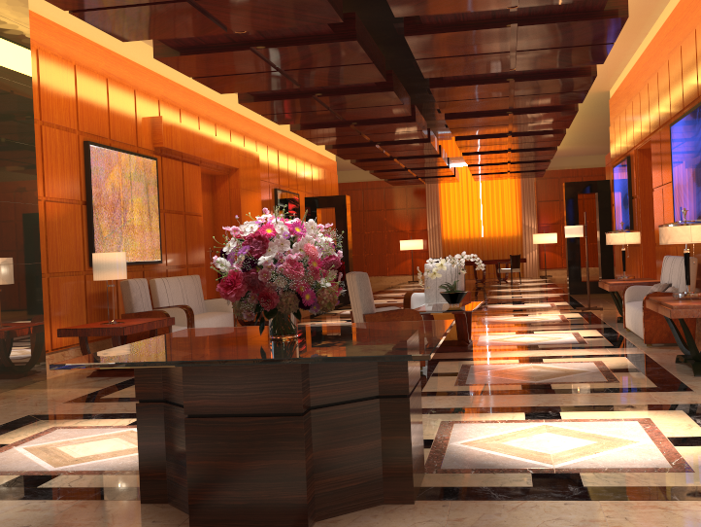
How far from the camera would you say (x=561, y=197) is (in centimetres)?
3024

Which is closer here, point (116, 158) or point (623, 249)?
point (116, 158)

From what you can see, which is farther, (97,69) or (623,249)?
(623,249)

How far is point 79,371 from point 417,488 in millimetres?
6281

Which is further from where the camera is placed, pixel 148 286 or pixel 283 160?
pixel 283 160

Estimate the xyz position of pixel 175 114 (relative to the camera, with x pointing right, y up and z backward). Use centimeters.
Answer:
(-260, 221, -1279)

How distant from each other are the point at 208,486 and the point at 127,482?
3.55 ft

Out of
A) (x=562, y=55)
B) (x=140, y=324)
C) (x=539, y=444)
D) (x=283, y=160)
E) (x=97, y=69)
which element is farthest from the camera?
(x=283, y=160)

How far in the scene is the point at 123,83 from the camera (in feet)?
36.5

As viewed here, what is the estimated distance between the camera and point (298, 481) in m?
3.59

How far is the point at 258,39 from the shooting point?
8.81 m

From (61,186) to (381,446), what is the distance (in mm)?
6627

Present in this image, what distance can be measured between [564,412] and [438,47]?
4.66 meters

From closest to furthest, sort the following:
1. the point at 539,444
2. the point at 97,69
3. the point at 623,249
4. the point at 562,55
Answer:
1. the point at 539,444
2. the point at 562,55
3. the point at 97,69
4. the point at 623,249

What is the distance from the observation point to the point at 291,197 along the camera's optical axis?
19321 millimetres

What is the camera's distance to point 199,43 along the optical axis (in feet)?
29.1

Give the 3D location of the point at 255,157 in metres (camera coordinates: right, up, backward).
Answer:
(-1.79, 2.02, -16.33)

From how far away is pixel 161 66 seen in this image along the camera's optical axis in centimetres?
1247

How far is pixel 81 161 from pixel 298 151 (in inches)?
429

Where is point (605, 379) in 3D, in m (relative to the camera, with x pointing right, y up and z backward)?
(2.12, -0.97, -7.14)

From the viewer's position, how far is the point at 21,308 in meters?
8.46

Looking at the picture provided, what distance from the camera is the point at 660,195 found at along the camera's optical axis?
1194cm

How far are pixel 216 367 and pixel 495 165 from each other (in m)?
19.8
